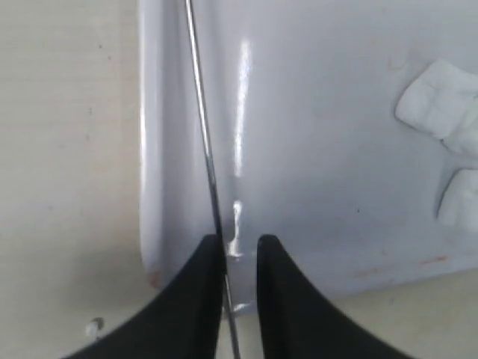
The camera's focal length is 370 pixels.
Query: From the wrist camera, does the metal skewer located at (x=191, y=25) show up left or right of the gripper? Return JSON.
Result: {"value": "left"}
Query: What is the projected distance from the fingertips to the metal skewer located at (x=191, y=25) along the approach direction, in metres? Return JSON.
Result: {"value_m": 0.023}
